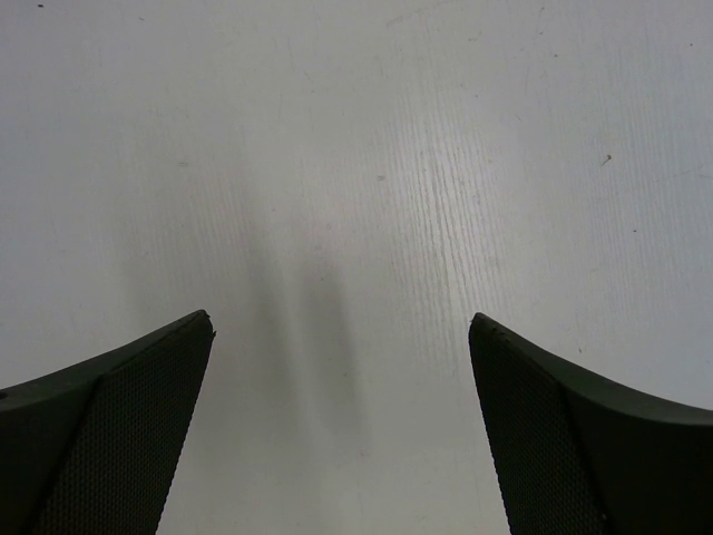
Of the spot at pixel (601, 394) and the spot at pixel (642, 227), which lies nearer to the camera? The spot at pixel (601, 394)
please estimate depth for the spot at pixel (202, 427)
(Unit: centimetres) 34.6 cm
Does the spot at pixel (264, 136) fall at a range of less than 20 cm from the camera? No
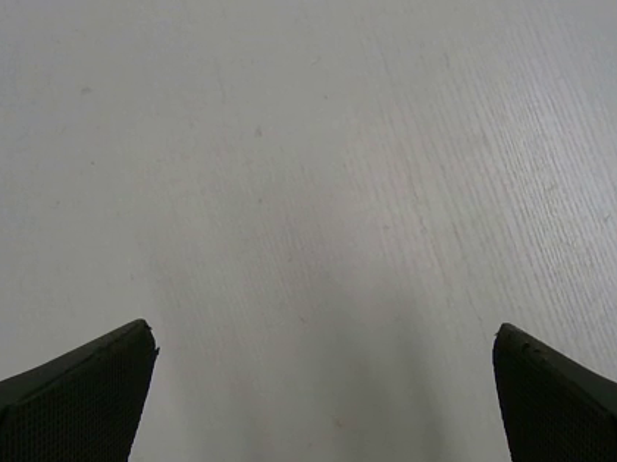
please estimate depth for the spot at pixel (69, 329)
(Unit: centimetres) 38.2 cm
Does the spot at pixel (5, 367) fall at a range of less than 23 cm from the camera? No
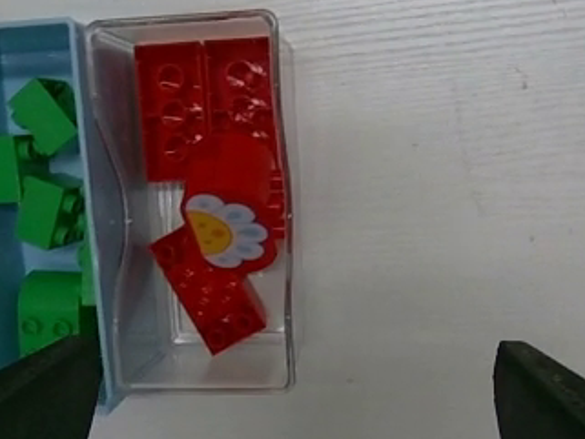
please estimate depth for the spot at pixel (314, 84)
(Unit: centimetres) 35.5 cm
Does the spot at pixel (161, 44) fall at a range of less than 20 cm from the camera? No
